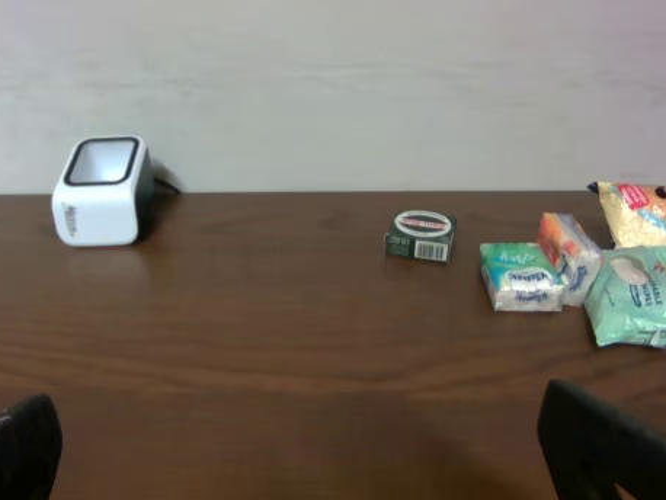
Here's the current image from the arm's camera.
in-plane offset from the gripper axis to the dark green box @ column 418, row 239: 12.1 cm right; 9.9 cm down
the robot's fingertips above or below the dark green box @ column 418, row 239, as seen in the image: below
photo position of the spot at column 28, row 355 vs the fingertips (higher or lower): higher
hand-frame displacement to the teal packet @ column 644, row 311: 25.8 cm right; 10.5 cm down; 22.5 cm forward
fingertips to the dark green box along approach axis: 35.1 cm
